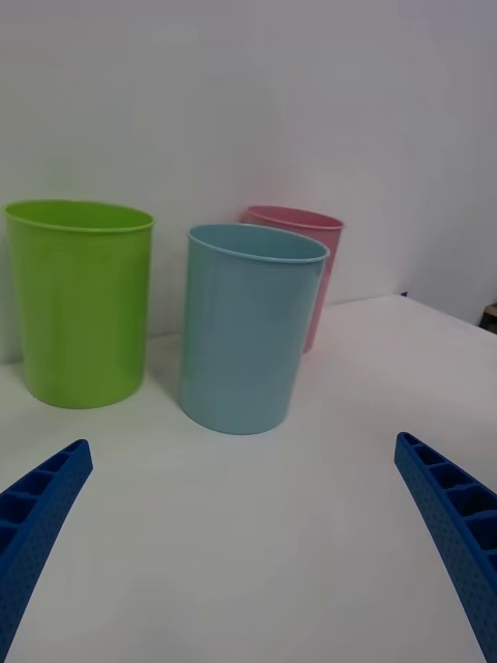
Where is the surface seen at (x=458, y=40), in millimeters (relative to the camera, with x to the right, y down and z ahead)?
(423, -587, 808)

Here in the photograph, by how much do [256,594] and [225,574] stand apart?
2.9 cm

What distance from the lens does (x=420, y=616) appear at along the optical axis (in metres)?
0.317

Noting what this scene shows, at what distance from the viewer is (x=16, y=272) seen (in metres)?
0.444

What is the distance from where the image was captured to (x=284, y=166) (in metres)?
0.697

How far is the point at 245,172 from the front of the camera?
0.659 metres

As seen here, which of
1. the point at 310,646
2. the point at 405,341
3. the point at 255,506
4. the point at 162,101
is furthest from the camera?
the point at 405,341

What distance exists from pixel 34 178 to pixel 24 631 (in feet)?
1.515

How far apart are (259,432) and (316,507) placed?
0.405 feet

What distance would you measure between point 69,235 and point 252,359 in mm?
226

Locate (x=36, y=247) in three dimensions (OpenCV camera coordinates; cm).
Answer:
(-21.2, -8.7, 40.8)

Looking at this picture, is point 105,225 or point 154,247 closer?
point 105,225

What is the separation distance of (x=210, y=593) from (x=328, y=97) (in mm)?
729

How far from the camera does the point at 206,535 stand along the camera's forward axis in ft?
1.169

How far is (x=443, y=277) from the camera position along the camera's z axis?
118.5cm

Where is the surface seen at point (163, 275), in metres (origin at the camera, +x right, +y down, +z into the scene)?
(-0.135, -0.094, 0.654)

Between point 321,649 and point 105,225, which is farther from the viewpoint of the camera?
point 105,225

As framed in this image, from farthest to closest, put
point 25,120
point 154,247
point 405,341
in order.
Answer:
point 405,341 > point 154,247 > point 25,120

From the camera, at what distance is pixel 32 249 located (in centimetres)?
41.1

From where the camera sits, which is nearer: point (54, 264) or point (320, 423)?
point (54, 264)

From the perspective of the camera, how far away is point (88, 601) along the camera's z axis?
0.294m

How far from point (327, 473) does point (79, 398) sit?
305mm

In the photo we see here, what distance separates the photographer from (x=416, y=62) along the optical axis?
2.522 feet
